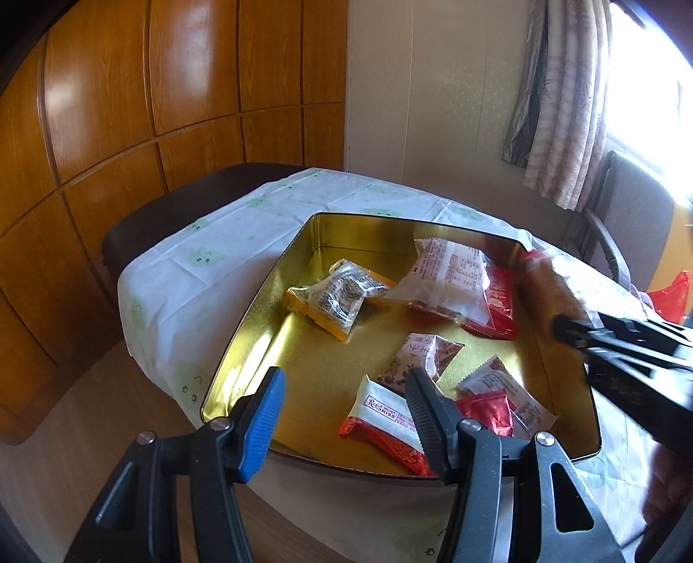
how far is it the spot at pixel (455, 144) to the spot at pixel (203, 420)
I need it in inches. -> 59.3 inches.
Give the depth of the spot at pixel (455, 144) relative to the camera. I need it in inches. -> 44.7 inches.
Estimate the depth separation of the spot at pixel (486, 114) relative to the spot at pixel (192, 98). I need it in inches. -> 11.5 inches.
